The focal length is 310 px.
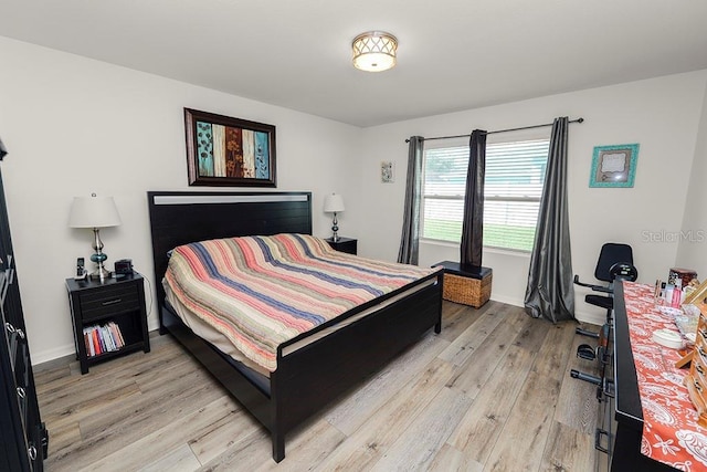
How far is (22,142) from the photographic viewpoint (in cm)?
216

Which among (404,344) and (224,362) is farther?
(404,344)

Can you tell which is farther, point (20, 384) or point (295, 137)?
point (295, 137)

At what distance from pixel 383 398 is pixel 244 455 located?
89 cm

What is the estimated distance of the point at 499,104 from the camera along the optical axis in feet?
11.5

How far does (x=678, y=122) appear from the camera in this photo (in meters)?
2.64

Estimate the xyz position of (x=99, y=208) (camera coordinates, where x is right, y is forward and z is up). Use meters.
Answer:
(-1.86, 2.26, 0.20)

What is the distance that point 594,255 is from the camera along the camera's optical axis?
3135 mm

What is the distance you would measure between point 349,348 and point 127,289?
72.3 inches

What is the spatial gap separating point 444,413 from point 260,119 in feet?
10.9

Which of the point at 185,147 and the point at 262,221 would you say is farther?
the point at 262,221

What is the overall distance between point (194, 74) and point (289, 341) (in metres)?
2.48

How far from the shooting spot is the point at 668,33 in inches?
76.3

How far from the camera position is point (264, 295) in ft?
6.97

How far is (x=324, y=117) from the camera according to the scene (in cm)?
424

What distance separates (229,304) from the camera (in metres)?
1.95

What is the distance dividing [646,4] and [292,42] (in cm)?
203

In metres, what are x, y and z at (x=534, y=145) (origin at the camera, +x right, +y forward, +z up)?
(2.00, 3.42, 1.00)

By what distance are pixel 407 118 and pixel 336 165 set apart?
1182mm

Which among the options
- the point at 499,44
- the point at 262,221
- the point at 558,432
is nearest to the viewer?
the point at 558,432

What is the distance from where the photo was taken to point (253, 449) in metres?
1.65

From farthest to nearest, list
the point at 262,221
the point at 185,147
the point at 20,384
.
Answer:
the point at 262,221 > the point at 185,147 > the point at 20,384

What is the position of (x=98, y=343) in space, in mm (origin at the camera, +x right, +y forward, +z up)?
(-1946, 2357, -819)
